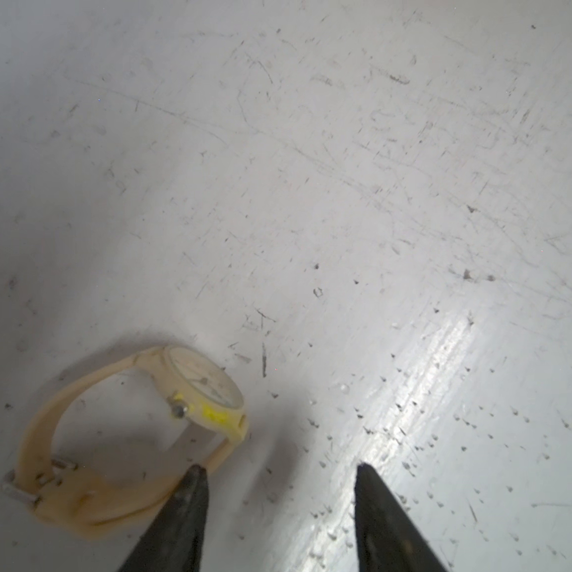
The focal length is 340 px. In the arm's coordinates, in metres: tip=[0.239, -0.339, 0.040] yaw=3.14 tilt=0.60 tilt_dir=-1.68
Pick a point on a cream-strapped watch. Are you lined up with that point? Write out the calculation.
Cream-strapped watch: pixel (71, 499)
Spot straight below the gripper: (273, 448)
Gap right in the image ~ -0.064 m
Gap up in the image ~ -0.008 m
Image right, in the arm's axes = (cos(yaw), sin(yaw)) = (cos(3.14), sin(3.14)) = (-1.000, 0.002)
Image up, in the arm's axes = (-sin(yaw), cos(yaw)) = (-0.002, -1.000)
Move = gap right * image right + gap up * image up = -0.064 * (-1.000, 0.002) + (-0.008) * (-0.002, -1.000) = (0.064, 0.008) m
Target = tip + move = (0.239, -0.339) + (0.064, 0.008) = (0.303, -0.331) m
Length of the move = sqrt(0.064**2 + 0.008**2) = 0.064 m
Lined up (within 0.02 m)? 0.064 >= 0.02, so no
